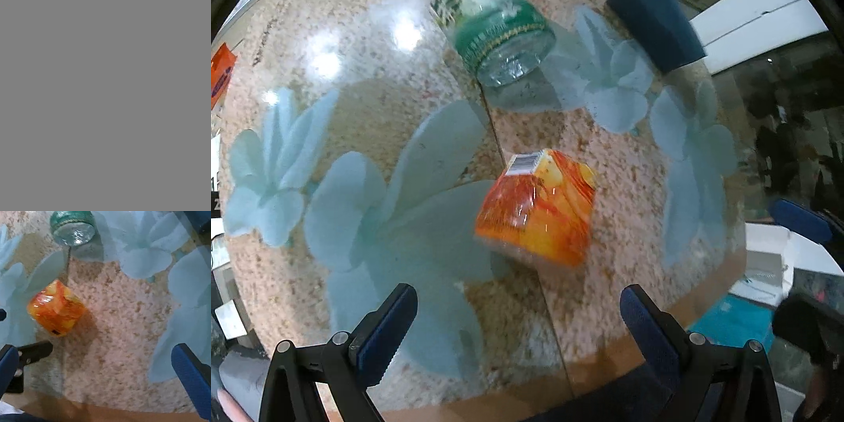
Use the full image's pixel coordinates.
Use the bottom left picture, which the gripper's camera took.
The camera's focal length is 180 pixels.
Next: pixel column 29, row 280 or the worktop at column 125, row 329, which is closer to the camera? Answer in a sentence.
Of pixel column 29, row 280 and the worktop at column 125, row 329, the shallower in depth is the worktop at column 125, row 329.
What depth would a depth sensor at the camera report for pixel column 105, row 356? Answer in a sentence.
Pixel column 105, row 356 is at a depth of 0.246 meters.
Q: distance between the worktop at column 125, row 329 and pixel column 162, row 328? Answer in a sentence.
A straight line from the worktop at column 125, row 329 to pixel column 162, row 328 would be 0.050 meters long.
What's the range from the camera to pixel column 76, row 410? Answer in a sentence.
Pixel column 76, row 410 appears at a camera distance of 0.256 meters.
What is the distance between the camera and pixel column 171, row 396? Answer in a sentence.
In this image, the depth of pixel column 171, row 396 is roughly 0.216 meters.
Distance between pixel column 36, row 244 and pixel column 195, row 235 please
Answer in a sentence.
Taking depth into account, pixel column 36, row 244 and pixel column 195, row 235 are 0.268 meters apart.
